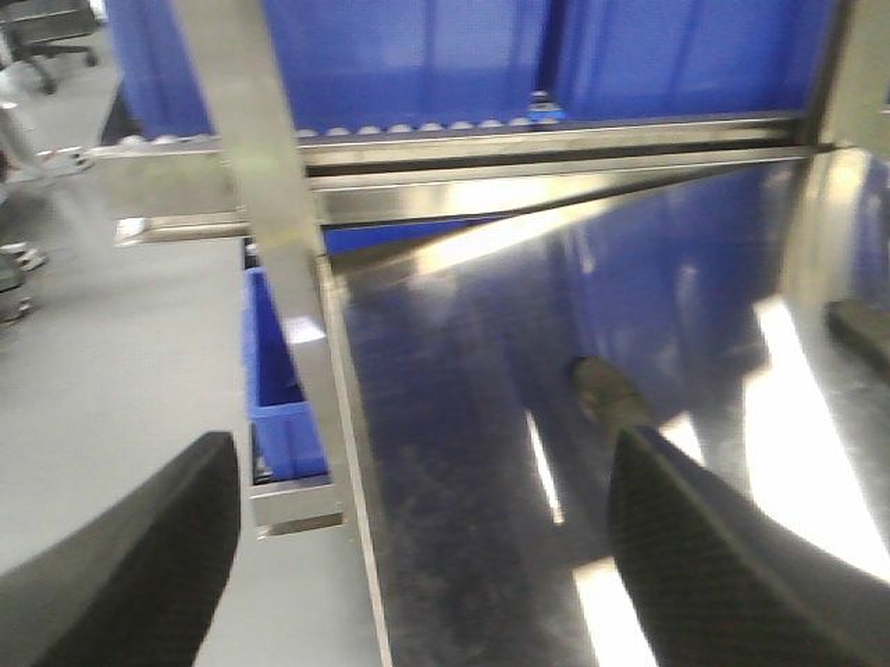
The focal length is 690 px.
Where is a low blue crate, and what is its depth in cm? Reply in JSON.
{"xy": [280, 410], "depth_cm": 98.3}
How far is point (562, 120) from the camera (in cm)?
80.5
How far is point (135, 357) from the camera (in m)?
1.820
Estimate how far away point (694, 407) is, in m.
0.443
